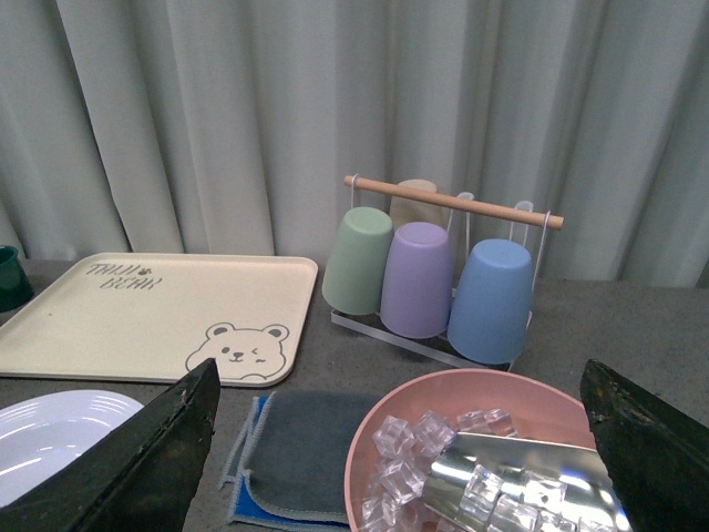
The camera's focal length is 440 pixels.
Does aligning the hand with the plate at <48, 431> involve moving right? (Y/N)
N
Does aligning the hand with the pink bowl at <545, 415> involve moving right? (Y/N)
Y
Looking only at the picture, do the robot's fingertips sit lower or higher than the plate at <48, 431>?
higher
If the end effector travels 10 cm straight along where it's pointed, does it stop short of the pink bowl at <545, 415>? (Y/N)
Y
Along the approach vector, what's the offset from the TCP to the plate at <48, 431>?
8.0 in
